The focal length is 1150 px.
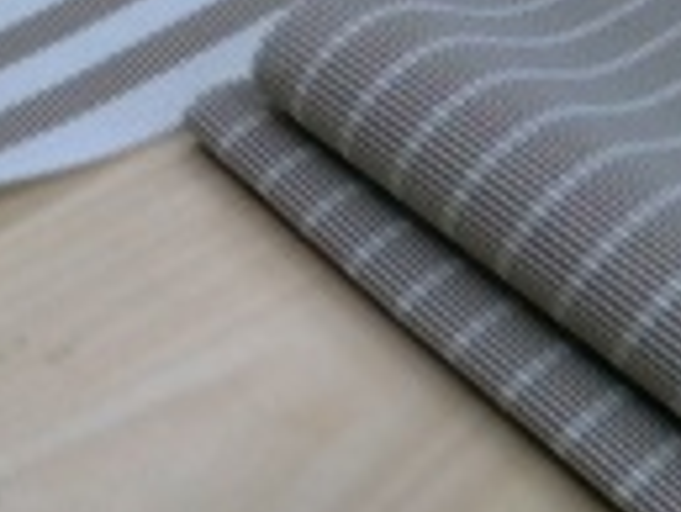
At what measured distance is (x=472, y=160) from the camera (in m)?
0.21

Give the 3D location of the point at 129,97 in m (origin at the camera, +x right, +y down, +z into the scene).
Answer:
(-0.047, -0.035, 0.255)

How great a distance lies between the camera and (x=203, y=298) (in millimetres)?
222

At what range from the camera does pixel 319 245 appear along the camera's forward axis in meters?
0.23

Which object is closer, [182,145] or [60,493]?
[60,493]

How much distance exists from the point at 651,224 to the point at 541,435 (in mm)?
41

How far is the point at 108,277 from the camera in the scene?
8.71 inches

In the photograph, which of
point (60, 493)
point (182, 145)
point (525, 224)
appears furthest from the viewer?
point (182, 145)

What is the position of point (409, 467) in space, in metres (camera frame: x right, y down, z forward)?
(0.012, 0.038, 0.205)

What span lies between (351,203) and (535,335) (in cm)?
4.4

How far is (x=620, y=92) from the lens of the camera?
0.876ft

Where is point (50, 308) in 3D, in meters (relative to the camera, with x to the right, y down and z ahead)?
(-0.055, 0.010, 0.213)

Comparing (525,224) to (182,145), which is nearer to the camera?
(525,224)

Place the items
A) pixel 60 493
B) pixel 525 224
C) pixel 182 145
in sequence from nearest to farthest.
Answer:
1. pixel 60 493
2. pixel 525 224
3. pixel 182 145

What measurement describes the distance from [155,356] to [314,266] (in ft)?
0.13

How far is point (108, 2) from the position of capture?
0.908ft

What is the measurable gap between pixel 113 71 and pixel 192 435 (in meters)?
0.10

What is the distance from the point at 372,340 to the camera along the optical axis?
22.2cm

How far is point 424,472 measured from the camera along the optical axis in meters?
0.20

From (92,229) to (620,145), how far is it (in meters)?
0.10

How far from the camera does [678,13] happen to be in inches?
12.06

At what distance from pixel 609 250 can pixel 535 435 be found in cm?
3.6
